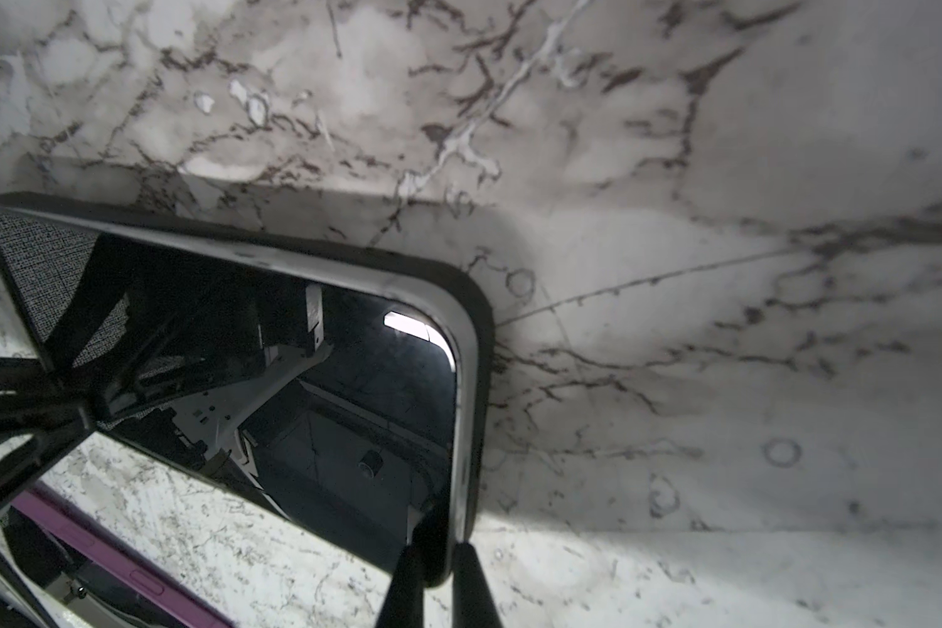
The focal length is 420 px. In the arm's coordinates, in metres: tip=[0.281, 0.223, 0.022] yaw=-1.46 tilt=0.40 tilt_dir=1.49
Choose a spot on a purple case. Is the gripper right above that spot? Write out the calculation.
Purple case: pixel (36, 503)
Where the gripper would land: (458, 513)
Error right in the picture ≈ -0.210 m
Error up in the picture ≈ -0.066 m, after correcting for the viewing angle (in raw pixels, the point is above the landing spot)
Picture right, in the arm's axes = (cos(yaw), sin(yaw)) = (cos(-1.46), sin(-1.46)) = (0.111, -0.994)
Picture up, in the arm's axes = (-sin(yaw), cos(yaw)) = (0.994, 0.111)
Move = error right × picture right + error up × picture up = -0.210 × (0.111, -0.994) + (-0.066) × (0.994, 0.111) = (-0.089, 0.201) m
Goal = tip + move = (0.281, 0.223) + (-0.089, 0.201) = (0.192, 0.424) m
Distance to move = √((-0.089)² + 0.201²) = 0.220 m
Lined up (within 0.02 m)? 0.220 ≥ 0.02, so no
